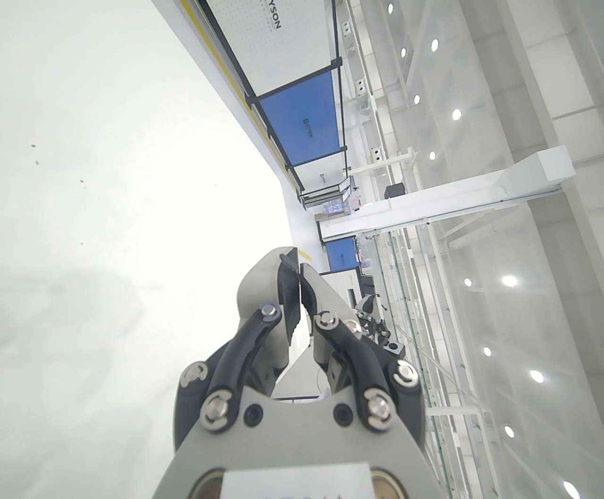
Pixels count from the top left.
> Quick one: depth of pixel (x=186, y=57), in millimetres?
327mm
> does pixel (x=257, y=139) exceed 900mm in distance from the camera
Yes
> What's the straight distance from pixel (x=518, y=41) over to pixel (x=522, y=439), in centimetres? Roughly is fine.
629cm
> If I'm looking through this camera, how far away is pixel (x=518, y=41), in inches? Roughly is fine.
98in
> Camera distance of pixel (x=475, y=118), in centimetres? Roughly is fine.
360cm
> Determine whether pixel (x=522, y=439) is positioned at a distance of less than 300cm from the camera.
No
